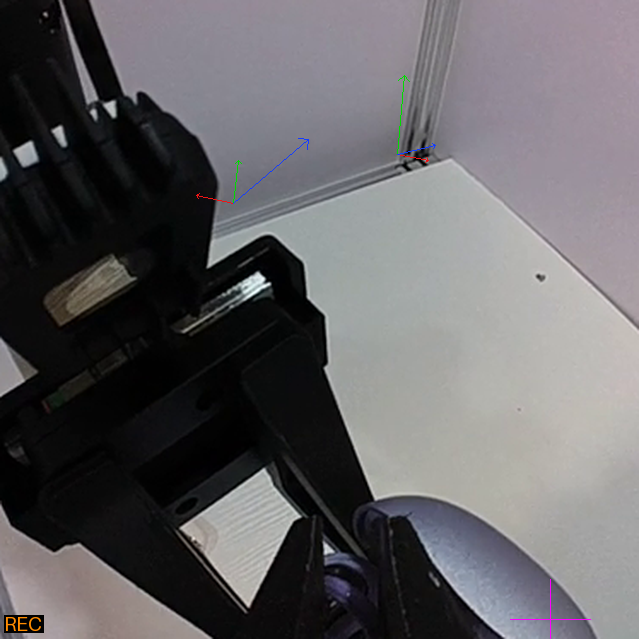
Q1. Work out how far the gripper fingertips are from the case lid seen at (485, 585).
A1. Roughly 2.5 cm.

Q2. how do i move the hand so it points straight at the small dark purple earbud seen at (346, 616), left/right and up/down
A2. Left by 0.1 cm; down by 1.8 cm.

